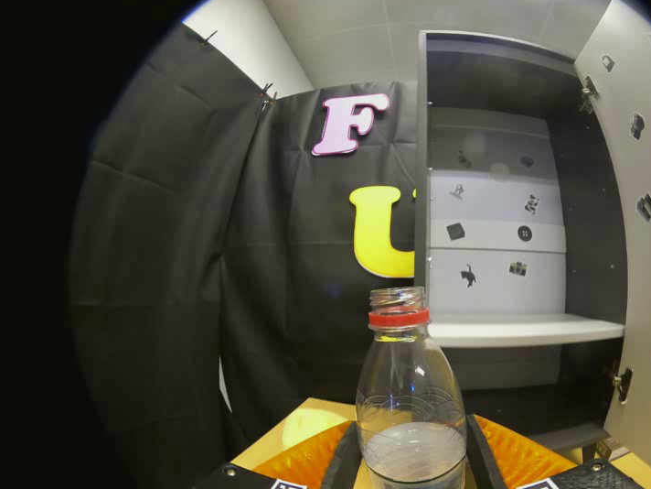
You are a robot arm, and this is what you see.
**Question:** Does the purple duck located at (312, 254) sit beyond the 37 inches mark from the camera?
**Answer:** I don't see any purple duck in this image.

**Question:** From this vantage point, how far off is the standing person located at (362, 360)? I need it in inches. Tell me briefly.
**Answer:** I can't tell, because I don't see any standing person.

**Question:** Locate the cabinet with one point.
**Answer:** (512, 221)

